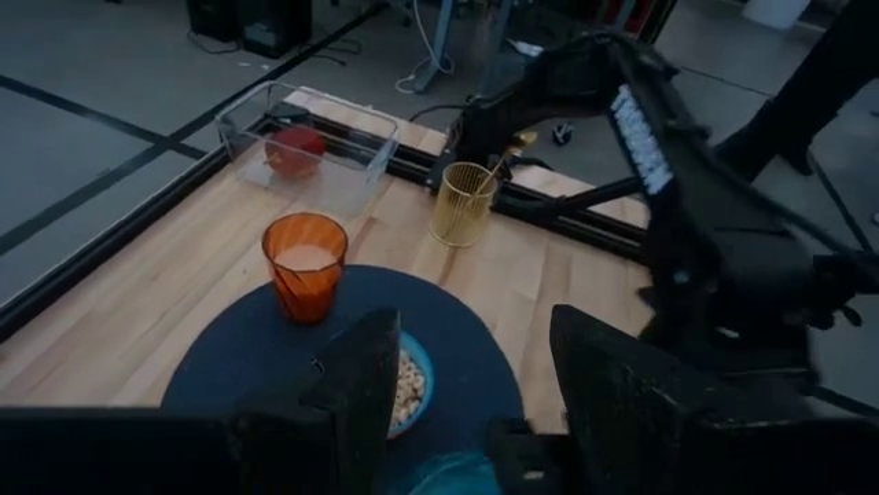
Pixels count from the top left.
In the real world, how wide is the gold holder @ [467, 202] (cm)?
About 8.0 cm, judging by the image.
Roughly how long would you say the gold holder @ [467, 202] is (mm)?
My estimate is 129 mm.
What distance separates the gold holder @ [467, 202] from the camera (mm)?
Estimated at 635 mm.
